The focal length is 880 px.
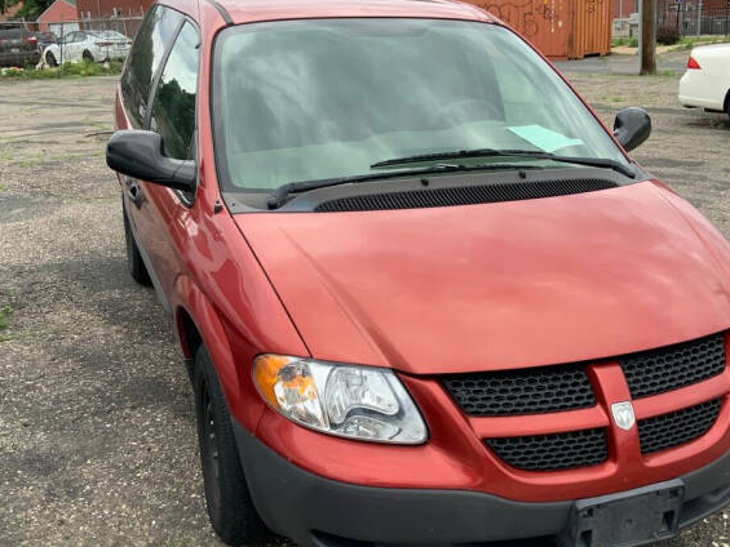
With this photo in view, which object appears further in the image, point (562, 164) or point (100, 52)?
point (100, 52)

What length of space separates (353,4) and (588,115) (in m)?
1.15

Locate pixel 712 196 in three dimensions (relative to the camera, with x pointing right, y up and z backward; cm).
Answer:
(316, 70, -791)

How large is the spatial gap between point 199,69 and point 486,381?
6.28ft

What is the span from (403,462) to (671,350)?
80cm

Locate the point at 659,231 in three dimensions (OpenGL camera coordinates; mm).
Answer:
(969, 138, -2870)

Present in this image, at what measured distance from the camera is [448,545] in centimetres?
228

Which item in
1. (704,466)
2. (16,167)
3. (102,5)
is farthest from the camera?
(102,5)

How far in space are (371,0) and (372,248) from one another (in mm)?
1860

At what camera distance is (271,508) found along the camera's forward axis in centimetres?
242

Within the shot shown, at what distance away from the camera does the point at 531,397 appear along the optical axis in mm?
2261

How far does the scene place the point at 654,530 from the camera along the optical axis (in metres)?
2.33

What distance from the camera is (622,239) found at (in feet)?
9.06

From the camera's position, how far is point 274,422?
236cm

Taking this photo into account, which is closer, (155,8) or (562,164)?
(562,164)

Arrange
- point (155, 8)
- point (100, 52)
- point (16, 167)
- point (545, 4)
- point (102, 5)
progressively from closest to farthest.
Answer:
point (155, 8)
point (16, 167)
point (545, 4)
point (100, 52)
point (102, 5)

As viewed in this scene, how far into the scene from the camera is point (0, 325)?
5.10 meters

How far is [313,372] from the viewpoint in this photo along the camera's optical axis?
7.63ft

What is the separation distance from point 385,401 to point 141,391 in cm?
221

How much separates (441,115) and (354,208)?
30.0 inches

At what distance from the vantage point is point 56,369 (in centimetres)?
448

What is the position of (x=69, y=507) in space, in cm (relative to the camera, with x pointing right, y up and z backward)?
(-107, -85, -324)

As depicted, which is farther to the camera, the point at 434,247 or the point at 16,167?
the point at 16,167
